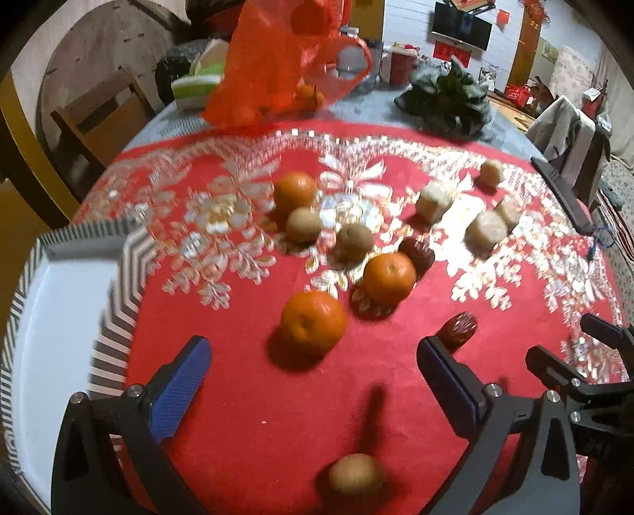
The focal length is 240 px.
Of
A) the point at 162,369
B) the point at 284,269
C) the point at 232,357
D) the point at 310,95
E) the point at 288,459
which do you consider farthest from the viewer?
the point at 310,95

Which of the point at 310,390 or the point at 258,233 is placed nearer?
the point at 310,390

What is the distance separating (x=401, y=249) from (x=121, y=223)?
0.217m

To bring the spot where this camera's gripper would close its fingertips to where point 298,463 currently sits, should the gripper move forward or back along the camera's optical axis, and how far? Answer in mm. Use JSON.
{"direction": "back", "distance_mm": 28}

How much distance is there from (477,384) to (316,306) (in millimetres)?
83

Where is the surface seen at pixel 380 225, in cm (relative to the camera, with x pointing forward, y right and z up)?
(18.4, 5.2, 3.3)

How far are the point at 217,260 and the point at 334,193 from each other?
0.363 feet

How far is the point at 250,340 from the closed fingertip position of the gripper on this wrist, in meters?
0.042

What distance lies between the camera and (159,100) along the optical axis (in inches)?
24.86

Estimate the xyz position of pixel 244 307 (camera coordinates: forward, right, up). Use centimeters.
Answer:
(15.2, -4.5, -2.6)

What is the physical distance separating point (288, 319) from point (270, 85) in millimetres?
264

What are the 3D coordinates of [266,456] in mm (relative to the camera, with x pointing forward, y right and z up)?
(104, -27, -106)

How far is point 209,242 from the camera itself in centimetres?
17.9

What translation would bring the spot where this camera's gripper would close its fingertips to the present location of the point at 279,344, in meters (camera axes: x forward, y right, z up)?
(0.009, -0.021, -0.011)

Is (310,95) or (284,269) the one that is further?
(310,95)

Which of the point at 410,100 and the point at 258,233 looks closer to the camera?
the point at 258,233

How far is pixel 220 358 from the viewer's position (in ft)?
0.442

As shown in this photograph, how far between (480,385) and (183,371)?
0.381 feet

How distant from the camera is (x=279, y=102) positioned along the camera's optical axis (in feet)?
0.833

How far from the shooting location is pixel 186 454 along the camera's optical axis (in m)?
0.100

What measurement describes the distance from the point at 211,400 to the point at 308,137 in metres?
0.272

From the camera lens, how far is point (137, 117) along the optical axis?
0.571 m

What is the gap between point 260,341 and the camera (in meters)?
0.141

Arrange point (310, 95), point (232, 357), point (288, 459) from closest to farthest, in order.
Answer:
1. point (288, 459)
2. point (232, 357)
3. point (310, 95)

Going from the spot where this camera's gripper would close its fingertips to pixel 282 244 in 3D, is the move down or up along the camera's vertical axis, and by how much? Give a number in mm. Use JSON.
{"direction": "up", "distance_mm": 51}

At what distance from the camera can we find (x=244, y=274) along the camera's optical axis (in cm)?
16.4

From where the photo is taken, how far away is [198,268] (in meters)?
0.167
